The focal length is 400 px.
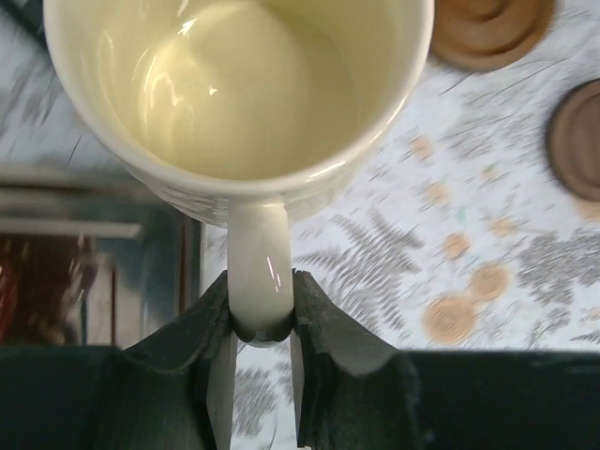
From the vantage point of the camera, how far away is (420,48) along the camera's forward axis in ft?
0.329

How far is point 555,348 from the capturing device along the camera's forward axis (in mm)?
325

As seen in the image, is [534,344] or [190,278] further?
[534,344]

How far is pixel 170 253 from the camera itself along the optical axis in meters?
0.284

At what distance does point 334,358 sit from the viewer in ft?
0.227

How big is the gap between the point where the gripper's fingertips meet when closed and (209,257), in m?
0.150

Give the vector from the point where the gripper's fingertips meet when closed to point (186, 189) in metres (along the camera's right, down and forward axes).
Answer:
(-0.017, -0.029, -0.051)

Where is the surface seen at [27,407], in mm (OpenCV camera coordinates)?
(-21, 14, 29)

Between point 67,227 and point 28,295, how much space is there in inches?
2.29

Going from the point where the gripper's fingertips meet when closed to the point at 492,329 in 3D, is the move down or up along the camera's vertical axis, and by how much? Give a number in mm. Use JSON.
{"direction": "down", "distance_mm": 61}

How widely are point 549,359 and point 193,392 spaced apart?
47 millimetres

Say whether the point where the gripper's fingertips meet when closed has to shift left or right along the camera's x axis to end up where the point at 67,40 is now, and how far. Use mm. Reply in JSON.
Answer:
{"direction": "left", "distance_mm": 45}

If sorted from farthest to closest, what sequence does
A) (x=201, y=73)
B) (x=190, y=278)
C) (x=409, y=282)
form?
(x=409, y=282) → (x=190, y=278) → (x=201, y=73)

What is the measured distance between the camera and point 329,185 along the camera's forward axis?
10.9 cm

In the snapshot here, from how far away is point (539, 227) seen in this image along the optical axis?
1.033ft

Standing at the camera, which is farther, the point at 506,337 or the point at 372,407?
the point at 506,337

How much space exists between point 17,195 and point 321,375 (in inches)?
11.30

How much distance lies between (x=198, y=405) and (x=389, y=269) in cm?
25.5

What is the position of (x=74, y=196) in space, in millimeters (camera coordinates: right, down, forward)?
(-159, -20, 274)

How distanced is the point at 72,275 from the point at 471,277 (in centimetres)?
29.5

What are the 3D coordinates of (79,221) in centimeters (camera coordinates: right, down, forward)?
(-15.7, -0.2, 27.7)

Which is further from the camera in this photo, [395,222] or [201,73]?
[395,222]

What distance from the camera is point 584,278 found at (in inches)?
12.71

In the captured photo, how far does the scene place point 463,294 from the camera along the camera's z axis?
0.313 metres

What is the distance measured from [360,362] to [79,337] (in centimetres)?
28.4

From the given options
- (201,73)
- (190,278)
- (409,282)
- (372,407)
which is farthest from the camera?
(409,282)

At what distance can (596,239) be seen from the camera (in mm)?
321
